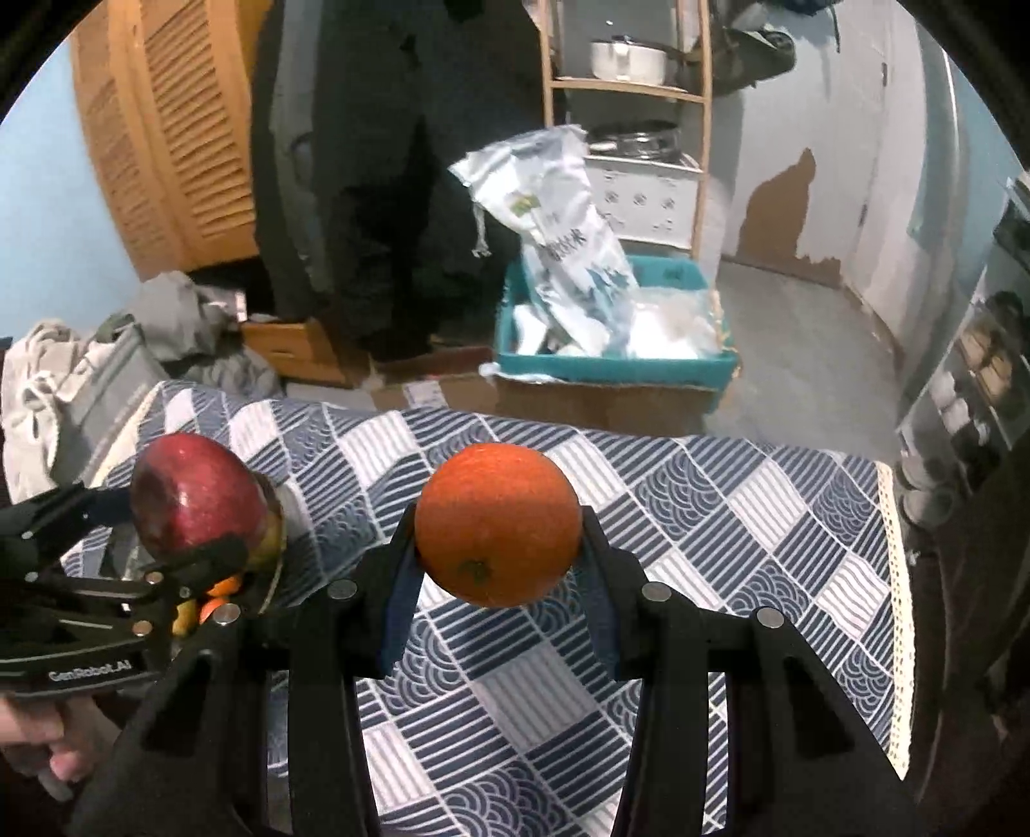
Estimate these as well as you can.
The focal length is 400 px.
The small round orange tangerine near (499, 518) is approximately 4.2 cm in width.
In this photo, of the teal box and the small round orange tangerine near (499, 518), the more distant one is the teal box.
